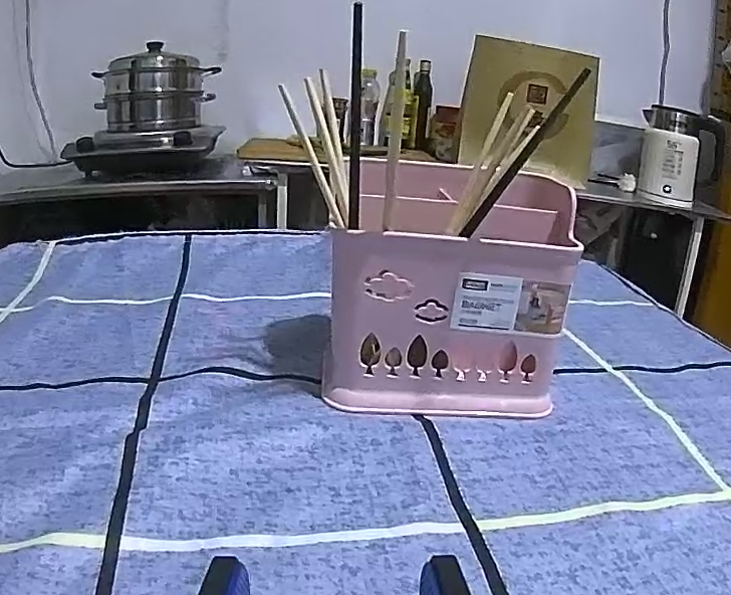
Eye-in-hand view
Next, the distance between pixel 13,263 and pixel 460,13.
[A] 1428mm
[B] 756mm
[A] 1428mm
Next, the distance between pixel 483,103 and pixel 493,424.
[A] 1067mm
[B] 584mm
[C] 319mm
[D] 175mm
[A] 1067mm
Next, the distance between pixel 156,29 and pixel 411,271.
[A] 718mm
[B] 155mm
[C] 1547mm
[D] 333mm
[C] 1547mm
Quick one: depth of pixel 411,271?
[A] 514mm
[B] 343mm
[B] 343mm
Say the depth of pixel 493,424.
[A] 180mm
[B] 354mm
[B] 354mm
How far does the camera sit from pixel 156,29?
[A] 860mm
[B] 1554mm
[B] 1554mm
